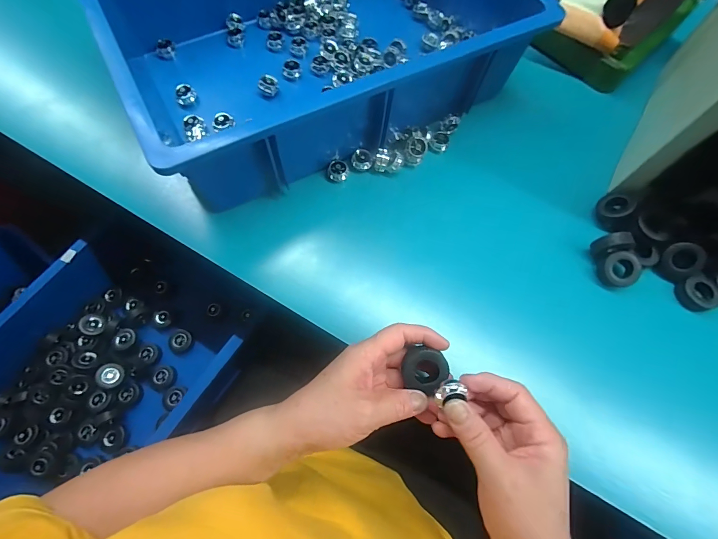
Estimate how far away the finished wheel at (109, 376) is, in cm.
52.5
